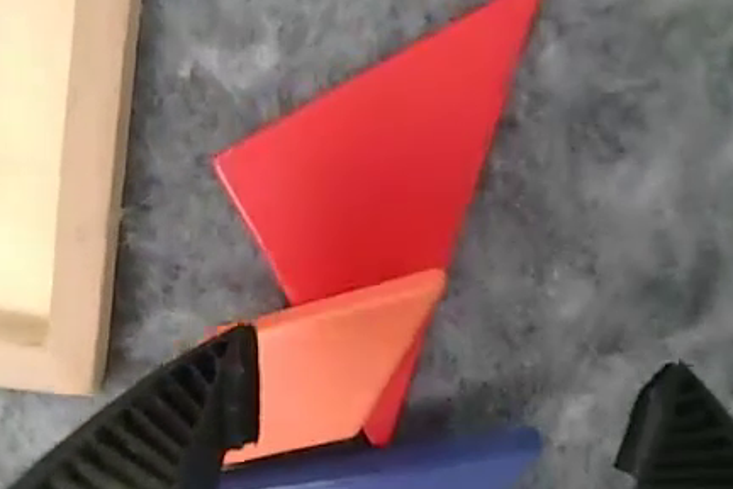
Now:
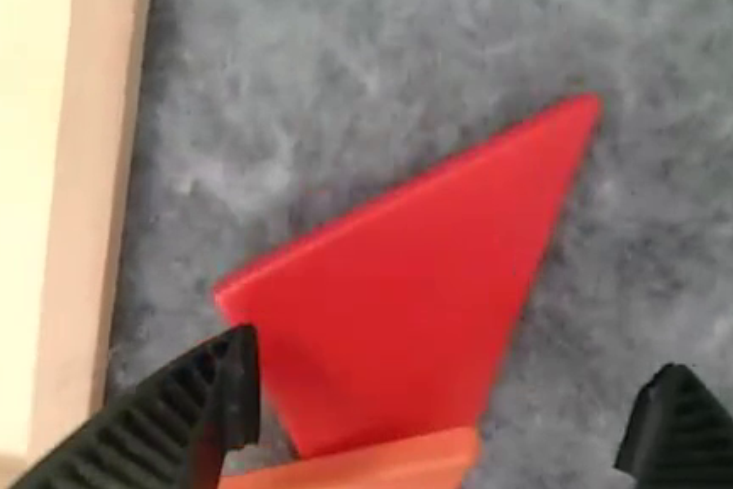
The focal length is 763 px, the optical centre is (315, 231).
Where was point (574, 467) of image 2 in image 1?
[534, 321]
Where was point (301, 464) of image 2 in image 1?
[289, 309]
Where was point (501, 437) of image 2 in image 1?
[468, 293]
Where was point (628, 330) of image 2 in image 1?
[577, 192]
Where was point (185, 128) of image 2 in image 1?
[184, 17]
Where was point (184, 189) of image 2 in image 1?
[184, 73]
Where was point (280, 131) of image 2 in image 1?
[268, 18]
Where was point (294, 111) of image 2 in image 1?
[279, 0]
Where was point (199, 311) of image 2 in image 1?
[200, 183]
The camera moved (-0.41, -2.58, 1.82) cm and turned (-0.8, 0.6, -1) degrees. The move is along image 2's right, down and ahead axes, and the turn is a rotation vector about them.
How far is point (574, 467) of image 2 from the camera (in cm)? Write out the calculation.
Same point in image 1: (534, 321)
Lens distortion: small
Without the rotation = (534, 321) rotated by (0.8, -0.6, 1) degrees = (524, 314)
Parallax in y = 314 - 467 = -153 px
Pixels from centre = 314 - 231 = 83 px
Depth = (focal length * move down - pixels from centre * move ahead) / parallax = (763 * (-2.58) - 83 * 1.82) / (-153) = (-1968.54 - 151.06) / (-153) = -2119.6 / (-153) = 13.9 cm
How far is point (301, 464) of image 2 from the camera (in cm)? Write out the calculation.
Same point in image 1: (289, 309)
Lens distortion: small
Without the rotation = (289, 309) rotated by (0.8, -0.6, 1) degrees = (280, 298)
Parallax in y = 298 - 464 = -166 px
Pixels from centre = 298 - 231 = 67 px
Depth = (focal length * move down - pixels from centre * move ahead) / parallax = (763 * (-2.58) - 67 * 1.82) / (-166) = (-1968.54 - 121.94) / (-166) = -2090.48 / (-166) = 12.6 cm
